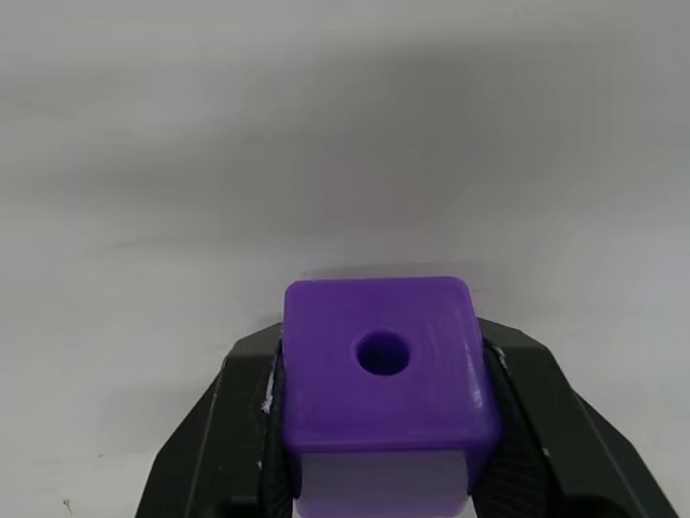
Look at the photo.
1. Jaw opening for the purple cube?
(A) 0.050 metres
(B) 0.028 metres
B
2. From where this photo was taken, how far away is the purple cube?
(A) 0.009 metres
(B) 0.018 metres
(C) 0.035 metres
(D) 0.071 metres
D
